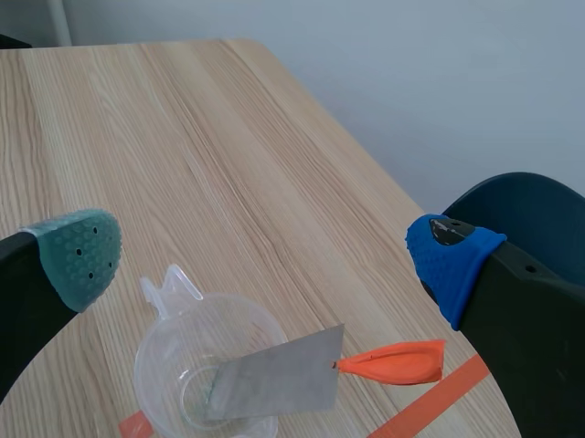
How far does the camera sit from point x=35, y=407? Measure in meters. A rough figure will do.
Approx. 0.25 m.
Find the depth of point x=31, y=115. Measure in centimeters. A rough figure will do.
Approx. 44 cm.
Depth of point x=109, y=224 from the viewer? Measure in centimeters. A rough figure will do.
Approx. 10 cm.
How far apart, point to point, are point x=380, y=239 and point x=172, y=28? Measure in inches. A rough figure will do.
Approx. 36 in.
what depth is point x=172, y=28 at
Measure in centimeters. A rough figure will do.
Approx. 98 cm.
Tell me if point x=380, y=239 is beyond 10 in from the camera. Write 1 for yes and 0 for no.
1
